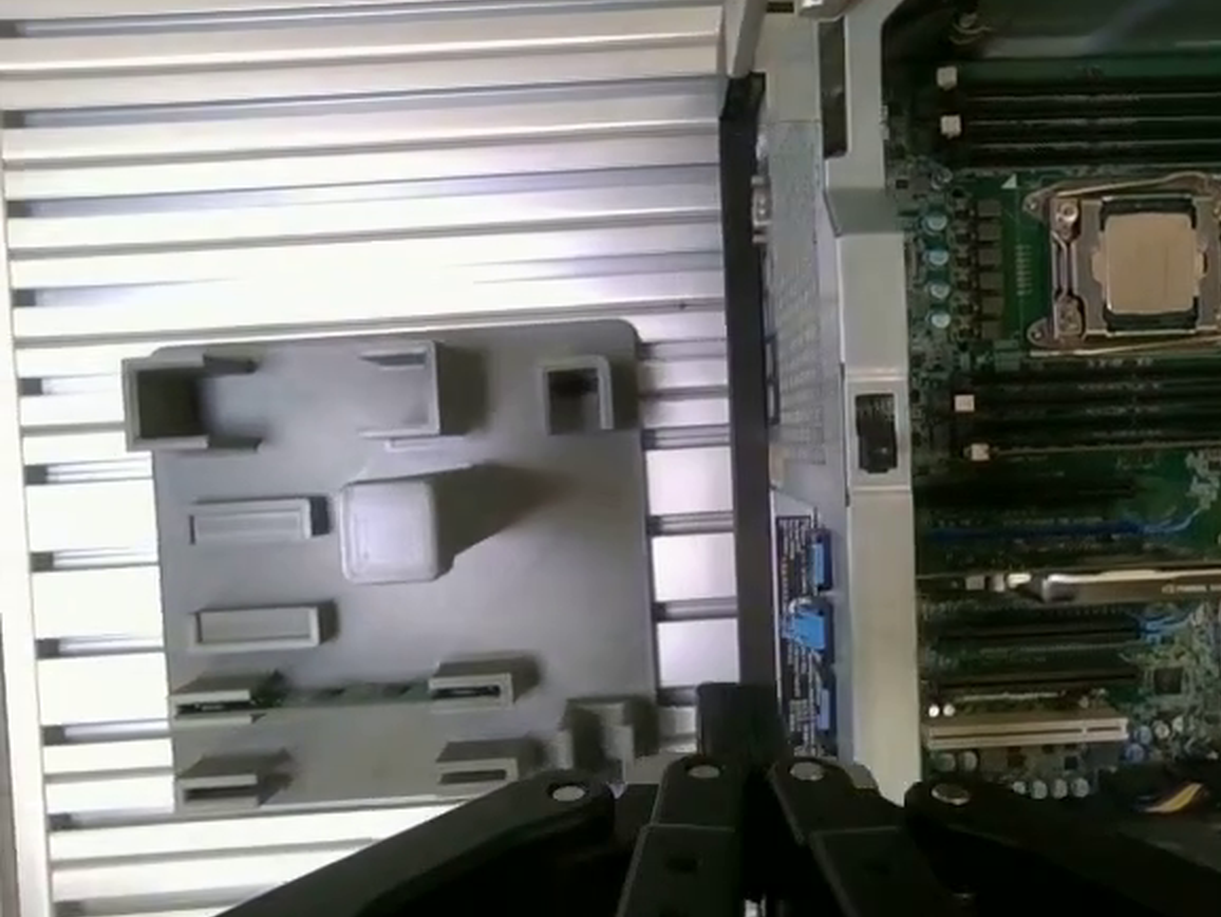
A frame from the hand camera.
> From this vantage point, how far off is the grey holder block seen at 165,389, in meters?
0.348
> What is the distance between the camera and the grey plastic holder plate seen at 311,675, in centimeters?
36.9
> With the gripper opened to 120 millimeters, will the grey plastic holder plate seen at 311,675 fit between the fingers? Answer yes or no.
No
